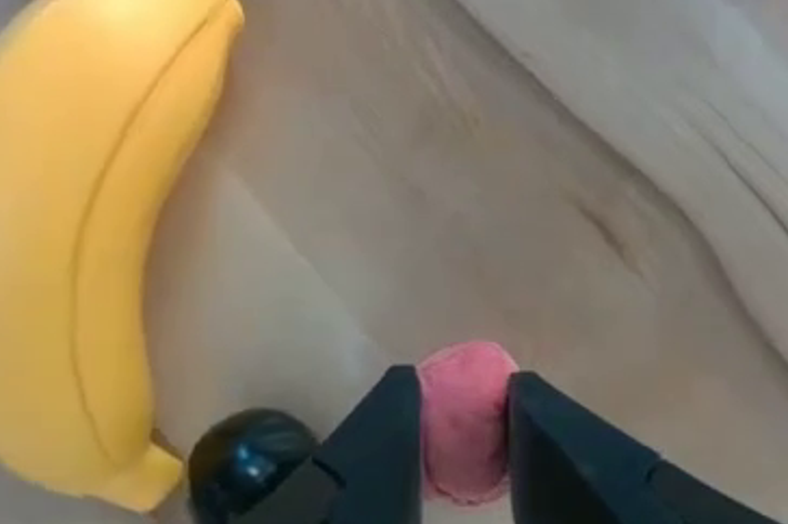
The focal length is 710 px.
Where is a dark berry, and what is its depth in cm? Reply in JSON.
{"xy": [245, 464], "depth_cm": 11.7}
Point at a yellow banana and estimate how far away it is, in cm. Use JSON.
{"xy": [81, 217], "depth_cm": 10.8}
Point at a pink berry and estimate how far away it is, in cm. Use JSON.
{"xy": [464, 423], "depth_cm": 10.4}
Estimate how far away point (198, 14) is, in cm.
11.4
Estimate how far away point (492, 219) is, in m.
0.130
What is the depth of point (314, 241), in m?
0.133
